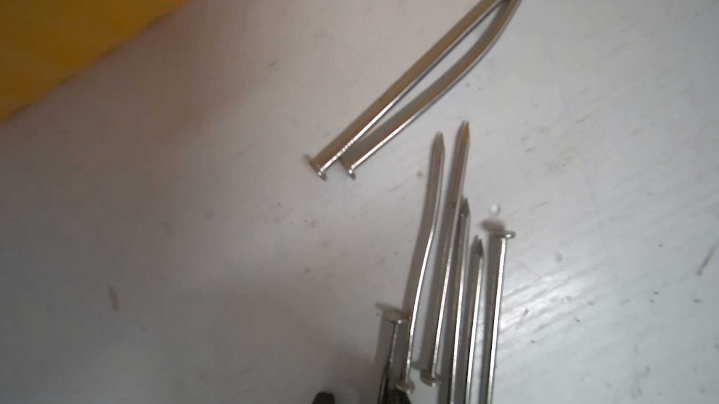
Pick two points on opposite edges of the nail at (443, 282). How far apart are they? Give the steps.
Physical size ~ 7.5 cm
Opposite edges: (430, 385), (464, 122)
Apparent size = sqrt((464 - 430)**2 + (385 - 122)**2) = 265 px
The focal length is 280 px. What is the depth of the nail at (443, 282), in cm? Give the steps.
Distance from the camera = focal length * physical size / apparent size = 280 * 7.5 / 265 = 7.9 cm
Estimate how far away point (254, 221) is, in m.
0.084
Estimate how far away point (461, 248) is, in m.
0.084
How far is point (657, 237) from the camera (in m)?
0.083
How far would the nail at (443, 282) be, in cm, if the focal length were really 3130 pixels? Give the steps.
Distance from the camera = focal length * physical size / apparent size = 3130 * 7.5 / 265 = 88.6 cm
